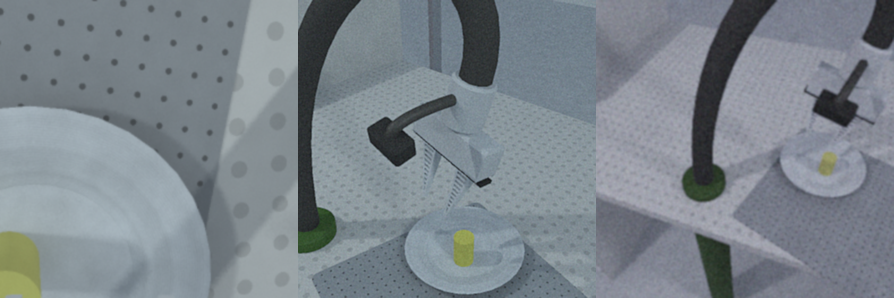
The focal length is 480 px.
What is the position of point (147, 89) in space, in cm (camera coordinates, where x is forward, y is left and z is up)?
(24.3, 0.1, 3.0)

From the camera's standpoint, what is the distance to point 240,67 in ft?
0.83

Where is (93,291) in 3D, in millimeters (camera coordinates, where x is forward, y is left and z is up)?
(252, 29, -75)

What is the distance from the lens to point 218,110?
0.25 metres

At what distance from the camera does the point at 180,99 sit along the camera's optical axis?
248mm

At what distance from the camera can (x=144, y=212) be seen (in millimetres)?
244

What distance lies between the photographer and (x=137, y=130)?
0.807ft

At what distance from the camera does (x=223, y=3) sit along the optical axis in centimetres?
24.4

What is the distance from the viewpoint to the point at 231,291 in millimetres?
278

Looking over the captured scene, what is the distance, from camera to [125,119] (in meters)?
0.24

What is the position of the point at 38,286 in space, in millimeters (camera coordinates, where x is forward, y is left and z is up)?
(198, 46, -57)

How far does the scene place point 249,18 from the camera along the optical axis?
0.821 ft
